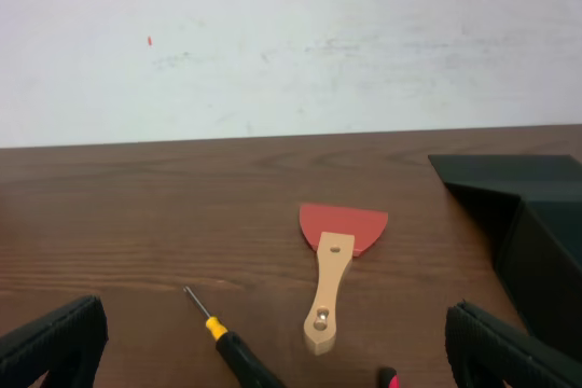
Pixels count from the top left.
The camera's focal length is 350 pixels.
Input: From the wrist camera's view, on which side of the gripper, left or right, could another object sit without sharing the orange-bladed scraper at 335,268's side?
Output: Left
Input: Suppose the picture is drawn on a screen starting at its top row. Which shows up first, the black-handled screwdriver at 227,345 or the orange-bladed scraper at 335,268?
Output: The orange-bladed scraper
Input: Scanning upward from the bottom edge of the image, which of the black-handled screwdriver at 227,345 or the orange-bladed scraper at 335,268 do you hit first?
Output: The black-handled screwdriver
